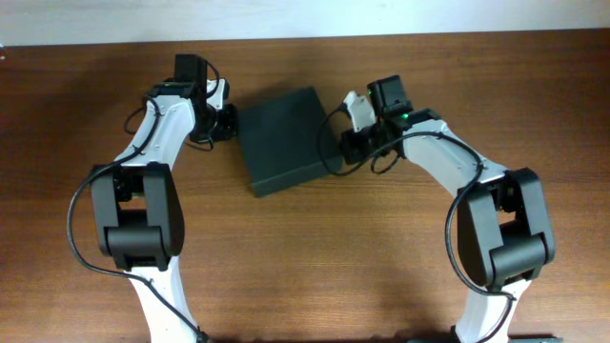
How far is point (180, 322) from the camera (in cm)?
64.3
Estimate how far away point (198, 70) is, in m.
0.78
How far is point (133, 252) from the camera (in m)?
0.54
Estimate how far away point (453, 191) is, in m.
0.57
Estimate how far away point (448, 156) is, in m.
0.58
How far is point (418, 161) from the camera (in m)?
0.66
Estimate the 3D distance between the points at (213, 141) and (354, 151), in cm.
28.6
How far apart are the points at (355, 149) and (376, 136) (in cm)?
5.6
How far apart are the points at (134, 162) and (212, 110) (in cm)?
29.9
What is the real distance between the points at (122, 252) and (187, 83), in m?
0.29
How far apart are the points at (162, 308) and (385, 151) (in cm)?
45.7
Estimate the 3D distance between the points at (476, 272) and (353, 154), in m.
0.36
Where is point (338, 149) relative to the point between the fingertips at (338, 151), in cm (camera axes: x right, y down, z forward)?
-0.1, -0.4, -0.9
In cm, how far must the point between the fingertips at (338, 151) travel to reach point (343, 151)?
1.5
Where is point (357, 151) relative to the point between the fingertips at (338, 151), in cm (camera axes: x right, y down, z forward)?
2.9, 0.7, -10.0
